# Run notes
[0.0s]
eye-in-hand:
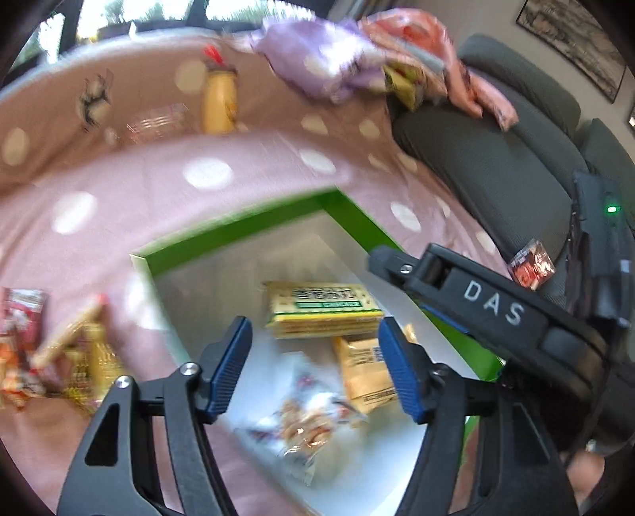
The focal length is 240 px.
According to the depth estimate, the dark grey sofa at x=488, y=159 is 20.5 inches from the camera.
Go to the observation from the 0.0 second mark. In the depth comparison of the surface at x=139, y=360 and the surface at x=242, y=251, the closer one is the surface at x=139, y=360.
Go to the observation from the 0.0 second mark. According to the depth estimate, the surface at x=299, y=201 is 8.6 inches from the camera.
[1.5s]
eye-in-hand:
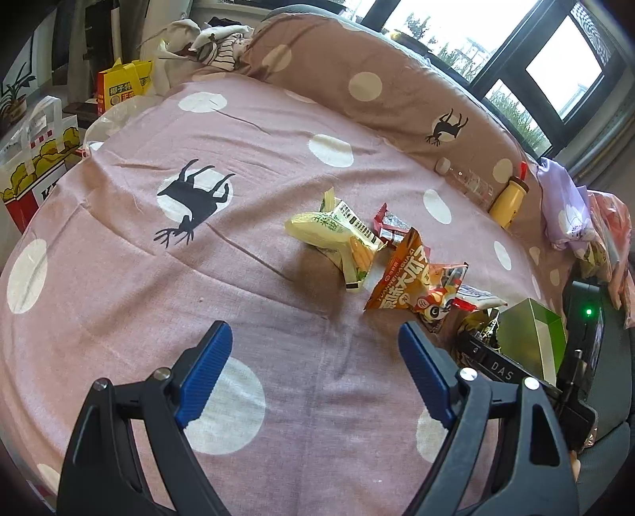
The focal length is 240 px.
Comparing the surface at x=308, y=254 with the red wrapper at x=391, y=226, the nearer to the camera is the surface at x=308, y=254.
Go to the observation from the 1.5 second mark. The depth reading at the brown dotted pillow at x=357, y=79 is 15.1 inches.
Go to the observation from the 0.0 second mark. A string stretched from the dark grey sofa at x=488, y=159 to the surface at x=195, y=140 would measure 28.2 inches.
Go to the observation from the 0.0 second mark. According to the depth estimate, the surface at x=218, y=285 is 8.2 inches from the camera.
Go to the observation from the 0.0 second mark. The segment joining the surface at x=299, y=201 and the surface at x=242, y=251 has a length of 3.0 inches.
